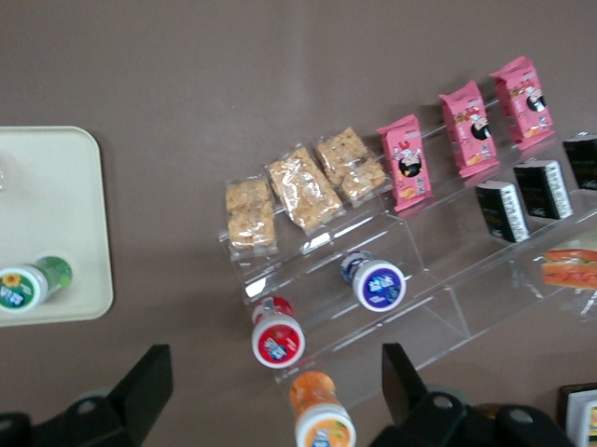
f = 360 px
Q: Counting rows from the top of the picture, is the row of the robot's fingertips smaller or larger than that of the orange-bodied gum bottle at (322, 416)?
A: The row number is smaller for the robot's fingertips.
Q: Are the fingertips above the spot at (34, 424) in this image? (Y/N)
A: Y.
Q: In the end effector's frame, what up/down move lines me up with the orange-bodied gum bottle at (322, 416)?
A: You'd move 14.6 cm down.
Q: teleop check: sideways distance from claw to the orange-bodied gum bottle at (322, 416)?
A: Something like 2.7 cm to the right.
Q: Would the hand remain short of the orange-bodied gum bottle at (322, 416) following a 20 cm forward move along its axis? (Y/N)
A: N
